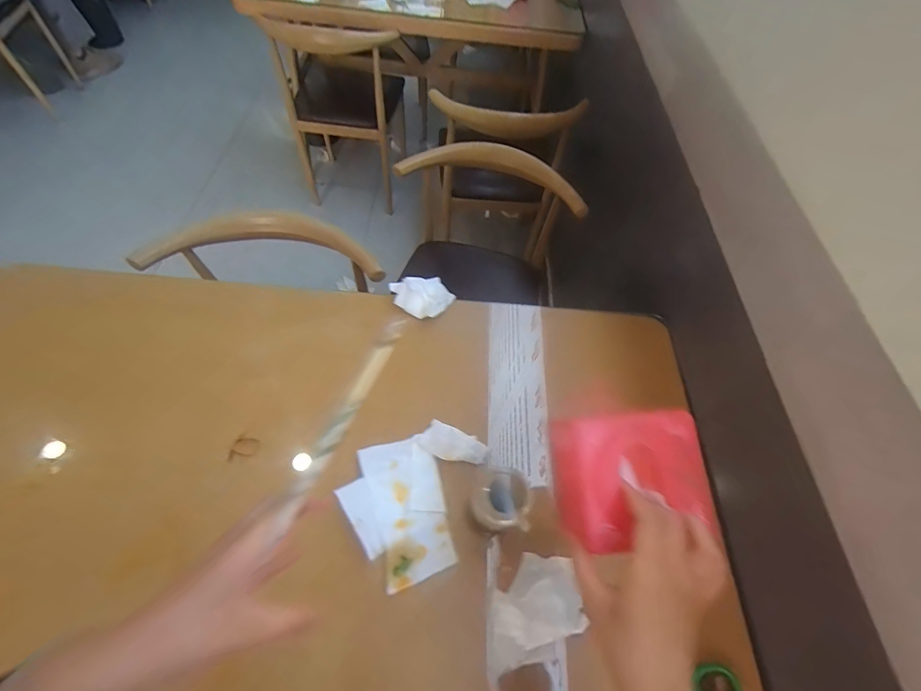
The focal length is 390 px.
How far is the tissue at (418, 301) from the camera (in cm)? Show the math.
Edges: (393, 298), (456, 298)
Real size ≈ 11.0 cm
Size in pixels = 456 - 393 = 63 px
Distance from the camera = focal length * real size / size in pixels = 390 * 11.0 / 63 = 68.1 cm
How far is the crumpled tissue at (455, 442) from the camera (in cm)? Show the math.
Edges: (418, 434), (484, 463)
Real size ≈ 10.3 cm
Size in pixels = sqrt((484 - 418)^2 + (463 - 434)^2) = 72 px
Distance from the camera = focal length * real size / size in pixels = 390 * 10.3 / 72 = 55.8 cm
